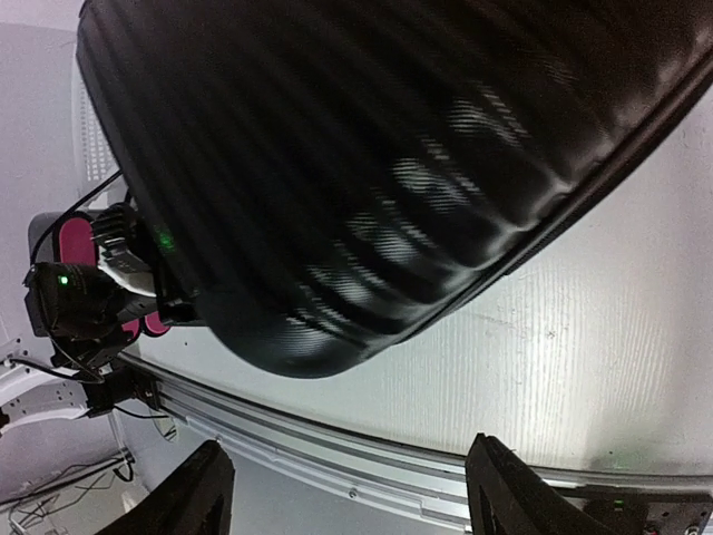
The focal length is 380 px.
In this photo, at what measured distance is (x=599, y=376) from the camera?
255mm

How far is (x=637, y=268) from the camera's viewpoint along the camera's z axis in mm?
230

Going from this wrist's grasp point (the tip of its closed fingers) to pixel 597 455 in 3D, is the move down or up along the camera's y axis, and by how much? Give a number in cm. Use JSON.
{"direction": "down", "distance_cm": 11.1}

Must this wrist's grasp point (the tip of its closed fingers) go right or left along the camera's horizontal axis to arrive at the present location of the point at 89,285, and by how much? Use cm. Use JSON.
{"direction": "left", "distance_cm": 21.0}

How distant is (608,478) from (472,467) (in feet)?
0.927

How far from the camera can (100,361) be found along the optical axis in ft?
1.077

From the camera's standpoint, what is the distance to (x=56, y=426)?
66.5cm

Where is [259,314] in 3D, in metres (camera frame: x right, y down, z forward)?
(-0.030, 0.015, 0.126)

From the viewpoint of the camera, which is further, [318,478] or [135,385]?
[135,385]

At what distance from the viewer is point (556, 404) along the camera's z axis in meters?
0.277

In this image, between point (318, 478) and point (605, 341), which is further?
point (318, 478)

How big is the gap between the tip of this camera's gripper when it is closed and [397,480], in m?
0.325

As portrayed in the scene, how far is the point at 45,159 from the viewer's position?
0.637 m

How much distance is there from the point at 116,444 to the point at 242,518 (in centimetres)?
48.6

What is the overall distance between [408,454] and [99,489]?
2.956 ft

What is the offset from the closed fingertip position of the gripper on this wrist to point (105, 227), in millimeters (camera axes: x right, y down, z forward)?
(-146, -76, 103)

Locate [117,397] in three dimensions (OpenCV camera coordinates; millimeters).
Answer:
(-447, 249, 622)

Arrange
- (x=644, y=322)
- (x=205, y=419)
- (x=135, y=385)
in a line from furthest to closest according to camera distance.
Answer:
(x=135, y=385) > (x=205, y=419) > (x=644, y=322)

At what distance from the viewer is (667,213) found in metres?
0.211

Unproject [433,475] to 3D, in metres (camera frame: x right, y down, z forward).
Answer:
(0.085, 0.207, 0.340)

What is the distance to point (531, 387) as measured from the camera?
0.944ft

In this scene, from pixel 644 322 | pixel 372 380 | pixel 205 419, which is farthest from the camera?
pixel 205 419

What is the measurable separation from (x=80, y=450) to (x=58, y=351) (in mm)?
666

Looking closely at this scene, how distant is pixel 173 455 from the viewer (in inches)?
25.77

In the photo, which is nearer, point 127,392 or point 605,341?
point 605,341

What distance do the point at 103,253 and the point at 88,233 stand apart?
0.282 meters

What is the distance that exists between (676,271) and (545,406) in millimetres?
155
